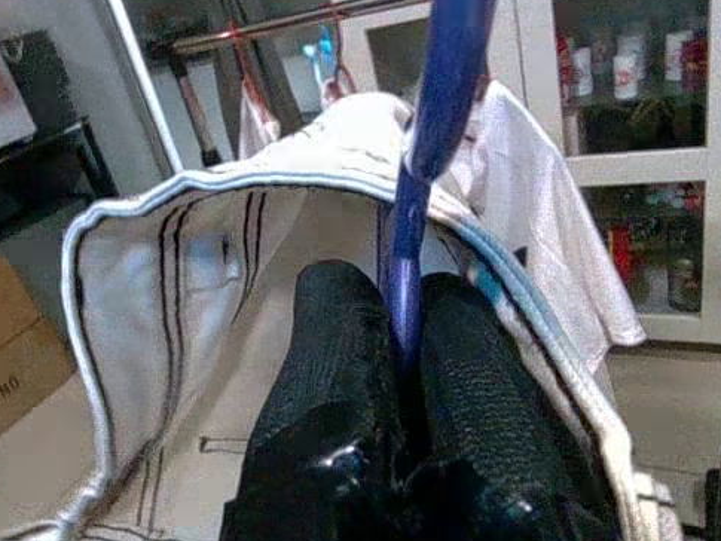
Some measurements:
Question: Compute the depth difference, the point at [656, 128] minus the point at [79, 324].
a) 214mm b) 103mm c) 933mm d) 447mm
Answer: c

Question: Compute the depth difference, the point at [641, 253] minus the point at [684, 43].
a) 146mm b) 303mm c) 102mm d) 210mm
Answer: d

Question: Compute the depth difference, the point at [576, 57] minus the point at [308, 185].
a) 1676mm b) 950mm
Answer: b

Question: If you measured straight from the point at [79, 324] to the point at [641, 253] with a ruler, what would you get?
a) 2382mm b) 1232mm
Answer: b

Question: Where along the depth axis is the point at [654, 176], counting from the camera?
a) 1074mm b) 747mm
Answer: a

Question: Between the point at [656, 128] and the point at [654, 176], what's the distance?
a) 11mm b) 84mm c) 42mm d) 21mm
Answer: b

